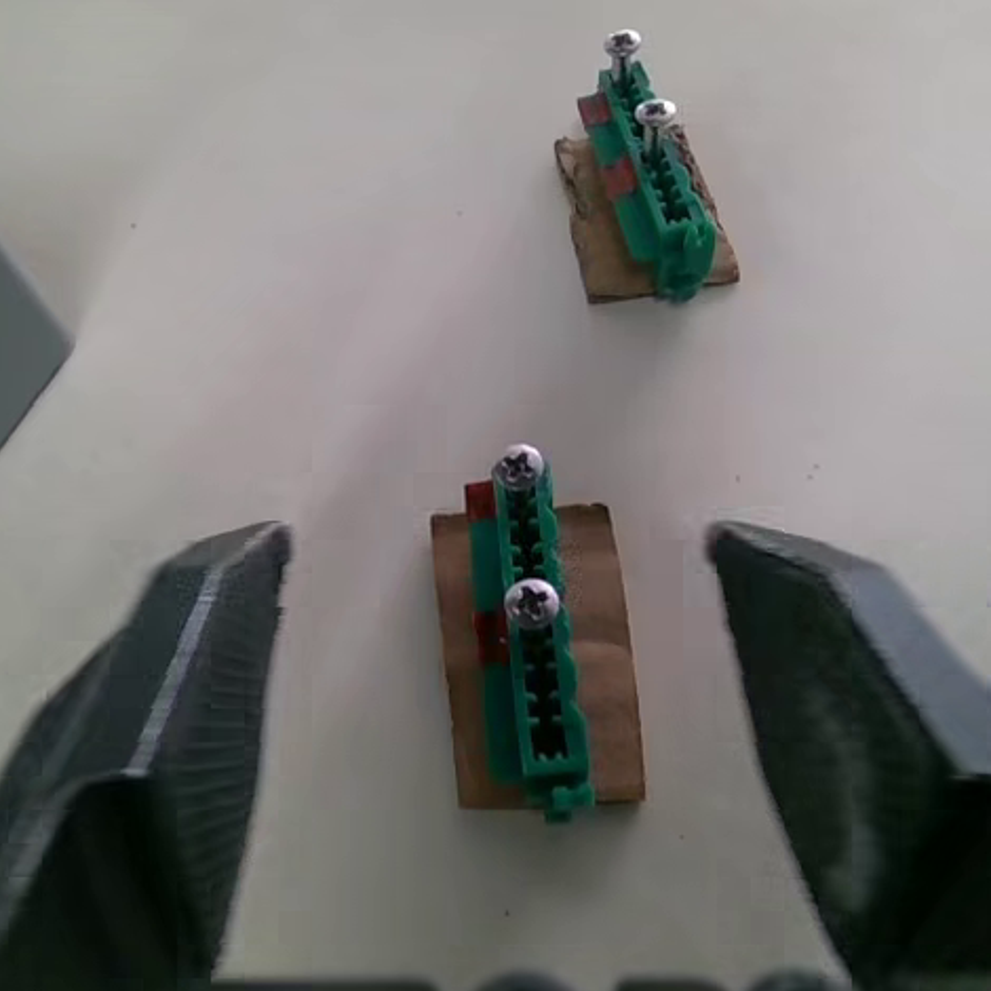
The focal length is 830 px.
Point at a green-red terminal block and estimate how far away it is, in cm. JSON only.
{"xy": [669, 232], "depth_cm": 13.5}
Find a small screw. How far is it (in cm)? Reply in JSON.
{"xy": [528, 601], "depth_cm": 10.6}
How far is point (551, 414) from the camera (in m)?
0.136
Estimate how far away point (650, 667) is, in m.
0.116
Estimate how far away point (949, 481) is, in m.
0.121
